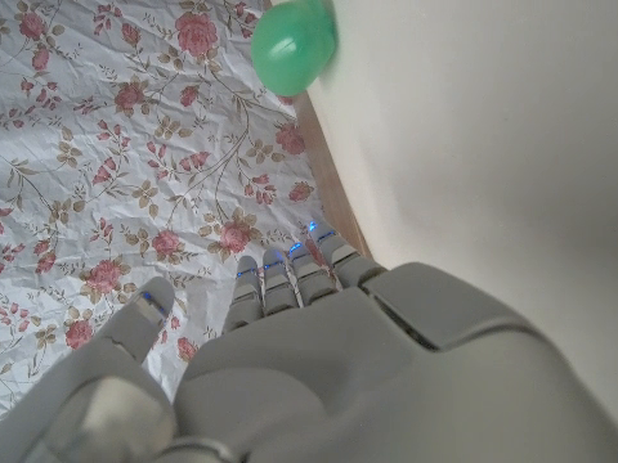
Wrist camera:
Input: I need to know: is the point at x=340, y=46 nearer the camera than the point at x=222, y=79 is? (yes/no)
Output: yes
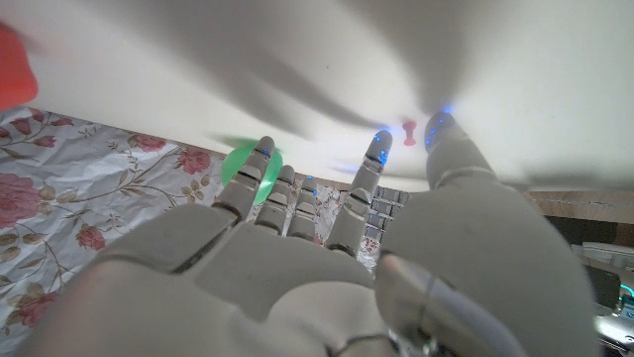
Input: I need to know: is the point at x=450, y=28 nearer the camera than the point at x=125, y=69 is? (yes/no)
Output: yes
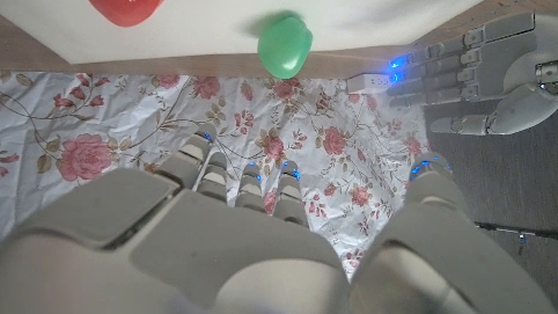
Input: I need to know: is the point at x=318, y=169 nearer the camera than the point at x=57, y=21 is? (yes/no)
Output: no
